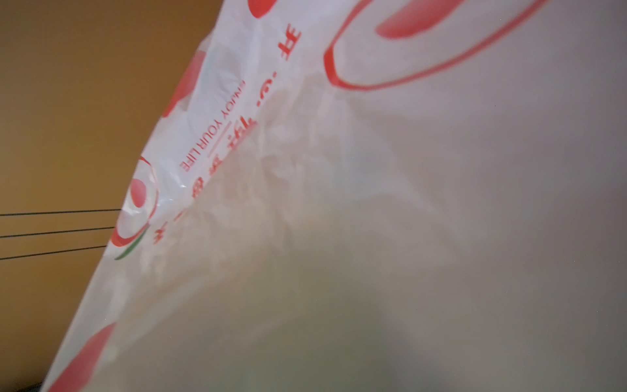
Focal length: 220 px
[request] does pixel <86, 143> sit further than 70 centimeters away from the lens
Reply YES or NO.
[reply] NO.
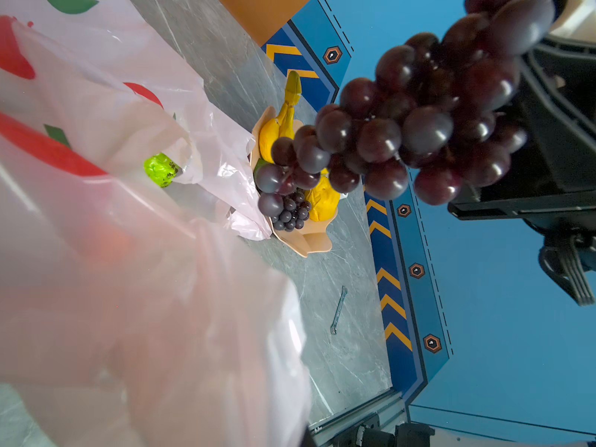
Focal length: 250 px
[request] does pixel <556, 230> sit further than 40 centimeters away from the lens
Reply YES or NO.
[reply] NO.
